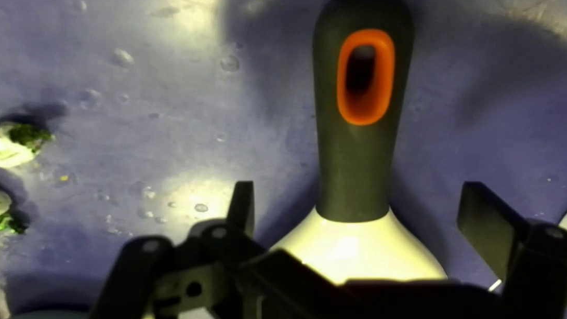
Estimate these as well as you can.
[request] Which sits further from the lens, the spot at pixel 530,32 or the spot at pixel 421,153? Reply in plain English.
[reply] Of the spot at pixel 421,153 and the spot at pixel 530,32, the one farther from the camera is the spot at pixel 421,153.
[request] What depth would a depth sensor at the camera report for the spot at pixel 379,138? Use inches. Reply in plain English.
[reply] Measured from the camera, the spot at pixel 379,138 is 6.3 inches away.
[request] Now determine: the spot at pixel 335,91 or the spot at pixel 515,127, which is farther from the camera? Reply in plain English.
[reply] Of the spot at pixel 335,91 and the spot at pixel 515,127, the more remote from the camera is the spot at pixel 515,127.
[request] is the spot at pixel 346,158 nearer to camera compared to the spot at pixel 457,233
Write 1 for yes and 0 for no.
[reply] 1
